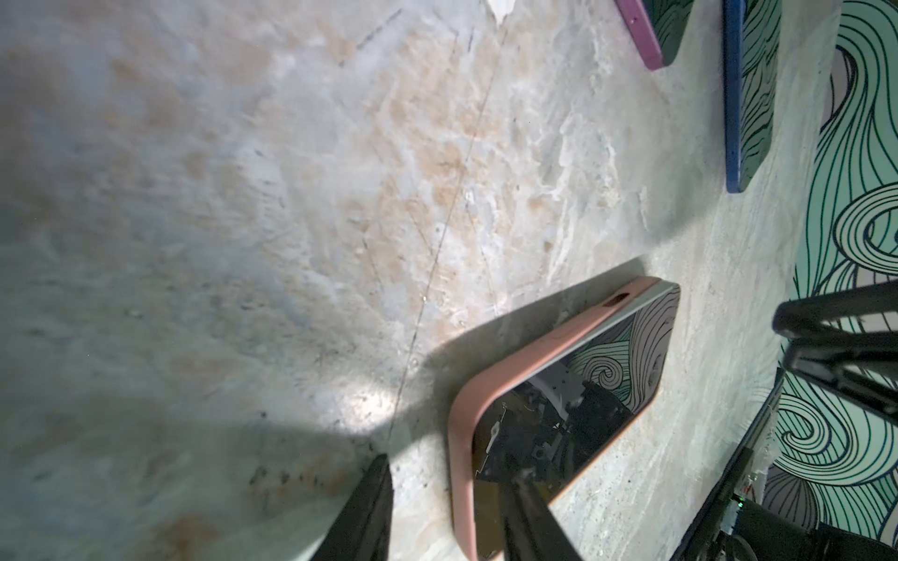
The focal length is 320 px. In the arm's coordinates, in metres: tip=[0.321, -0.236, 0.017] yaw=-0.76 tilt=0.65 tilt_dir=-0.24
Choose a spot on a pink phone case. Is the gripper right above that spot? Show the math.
Pink phone case: pixel (522, 365)
Where the gripper would land: (420, 449)
Gap right in the picture ~ 0.032 m
Gap up in the picture ~ 0.024 m
Picture right, in the arm's axes = (cos(yaw), sin(yaw)) = (cos(-0.76), sin(-0.76)) = (0.725, -0.689)
Picture up, in the arm's axes = (-sin(yaw), cos(yaw)) = (0.689, 0.725)
Move = gap right * picture right + gap up * picture up = 0.032 * (0.725, -0.689) + 0.024 * (0.689, 0.725) = (0.040, -0.005) m
Goal = tip + move = (0.321, -0.236) + (0.040, -0.005) = (0.361, -0.241) m
Distance to move = sqrt(0.040**2 + (-0.005)**2) = 0.040 m
Lined up (within 0.02 m)? 0.040 >= 0.02, so no
